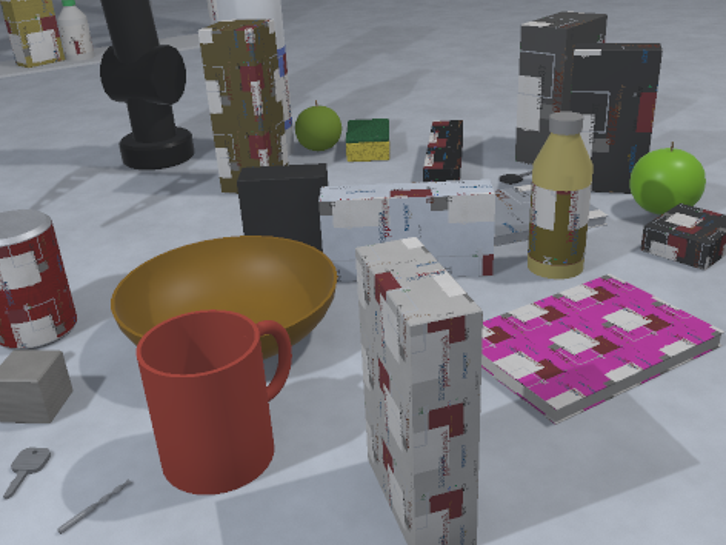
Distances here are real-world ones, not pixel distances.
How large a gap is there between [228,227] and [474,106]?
57.2cm

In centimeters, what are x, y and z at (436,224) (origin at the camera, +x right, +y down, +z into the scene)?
(7.0, -4.7, 72.8)

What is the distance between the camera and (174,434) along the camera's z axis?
48.4cm

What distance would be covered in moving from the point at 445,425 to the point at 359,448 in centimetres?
14.8

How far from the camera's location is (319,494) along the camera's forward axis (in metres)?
0.500

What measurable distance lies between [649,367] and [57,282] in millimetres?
506

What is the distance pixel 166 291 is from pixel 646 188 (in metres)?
0.523

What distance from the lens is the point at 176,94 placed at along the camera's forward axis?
1077 millimetres

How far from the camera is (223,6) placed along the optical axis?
1003 mm

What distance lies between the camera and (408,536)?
0.453m

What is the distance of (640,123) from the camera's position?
877mm

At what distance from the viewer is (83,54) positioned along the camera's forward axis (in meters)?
1.792

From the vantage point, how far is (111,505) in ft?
1.639

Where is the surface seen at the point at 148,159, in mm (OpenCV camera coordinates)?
(-309, -163, 1076)

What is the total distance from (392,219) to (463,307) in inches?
13.86

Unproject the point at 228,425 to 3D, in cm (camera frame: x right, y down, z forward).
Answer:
(-8.7, 9.9, 48.3)

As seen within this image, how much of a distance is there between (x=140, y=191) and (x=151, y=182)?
0.034 m

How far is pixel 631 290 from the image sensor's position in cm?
68.8
